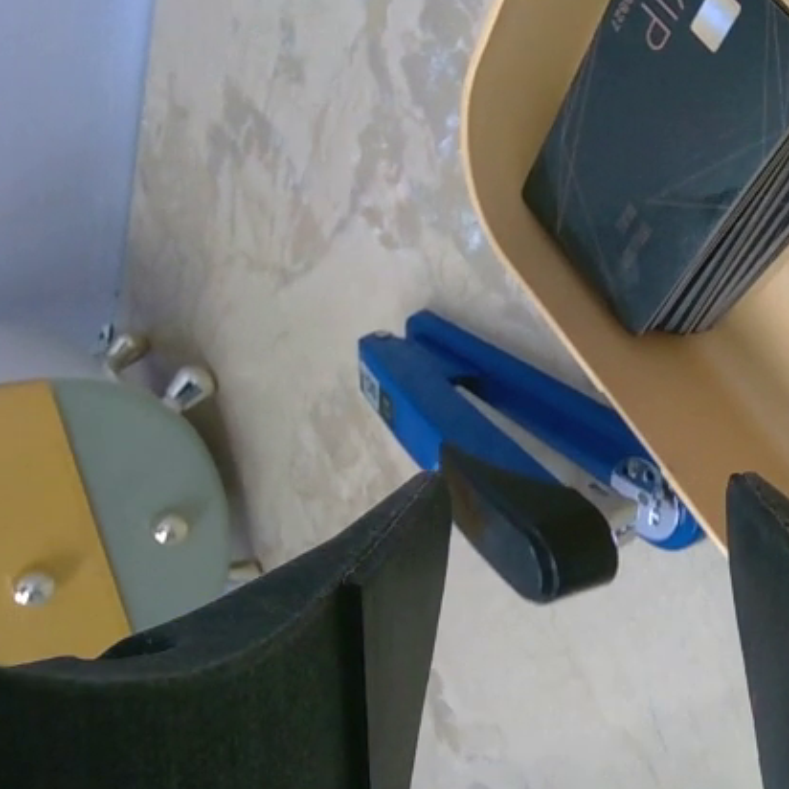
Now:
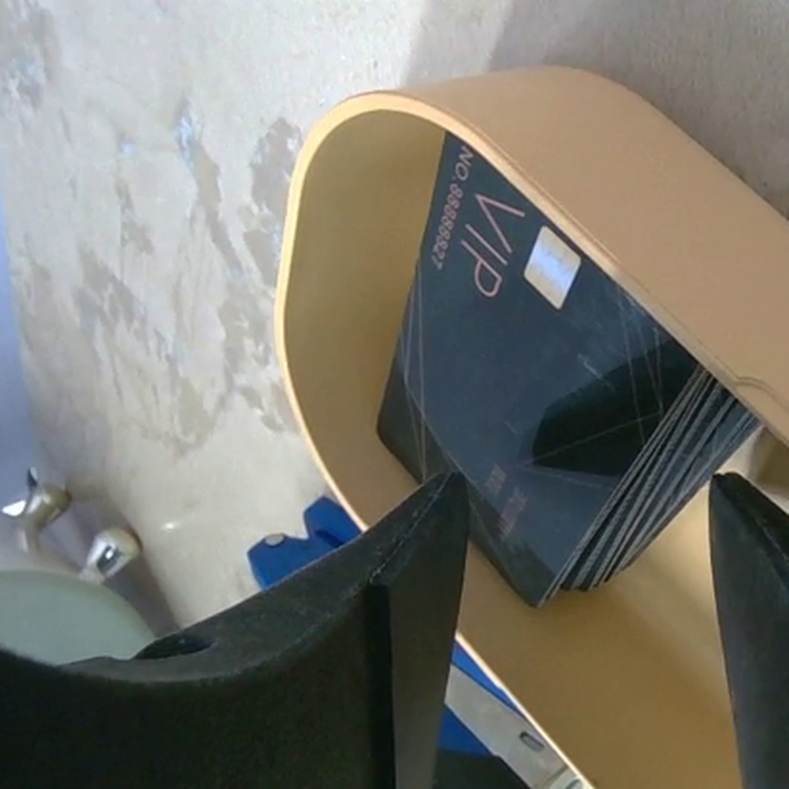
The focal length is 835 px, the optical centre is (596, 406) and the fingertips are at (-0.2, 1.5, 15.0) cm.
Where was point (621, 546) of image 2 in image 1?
[723, 281]
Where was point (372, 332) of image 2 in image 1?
[533, 113]
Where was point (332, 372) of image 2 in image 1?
[497, 146]
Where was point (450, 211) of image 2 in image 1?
out of view
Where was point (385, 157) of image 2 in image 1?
out of view
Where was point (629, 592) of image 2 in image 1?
[714, 354]
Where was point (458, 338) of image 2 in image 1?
[620, 92]
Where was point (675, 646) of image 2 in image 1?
[749, 417]
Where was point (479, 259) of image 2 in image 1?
[654, 18]
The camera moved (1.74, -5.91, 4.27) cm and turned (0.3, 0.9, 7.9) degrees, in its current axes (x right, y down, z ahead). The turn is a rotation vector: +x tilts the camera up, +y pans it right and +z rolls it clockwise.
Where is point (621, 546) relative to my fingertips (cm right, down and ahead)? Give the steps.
Match in image 1: (723, 281)
Lens distortion: small
With the camera's turn undone = (723, 281) rotated by (-0.3, -0.9, -7.9) degrees = (692, 270)
Parallax in y = 270 - 546 = -276 px
Pixels from centre = 270 - 406 = -136 px
Depth = (focal length × move down - pixels from centre × move ahead) / parallax = (835 × (-5.91) - (-136) × 4.27) / (-276) = (-4934.85 - (-580.72)) / (-276) = -4354.13 / (-276) = 15.8 cm
Right of the camera = (x - centre x) × depth / focal length = (621 - 596) × 15.8 / 835 = 0.5 cm
Down from the camera = (y - centre y) × depth / focal length = (546 - 406) × 15.8 / 835 = 2.6 cm
From the fingertips = (right, down, depth) - fingertips = (0.5, 2.6, 15.8) - (-0.2, 1.5, 15.0) = (0.7, 1.1, 0.8) cm
Between the fingers? maybe
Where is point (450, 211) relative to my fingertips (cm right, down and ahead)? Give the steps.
Match in image 1: out of view, so can't triangulate
Depth ≈ 13.5 cm
Right of the camera = (x - centre x) × depth / focal length = (450 - 596) × 13.5 / 835 = -2.4 cm
Down from the camera = (y - centre y) × depth / focal length = (211 - 406) × 13.5 / 835 = -3.2 cm
From the fingertips = (right, down, depth) - fingertips = (-2.4, -3.2, 13.5) - (-0.2, 1.5, 15.0) = (-2.2, -4.7, -1.5) cm
Between the fingers? no
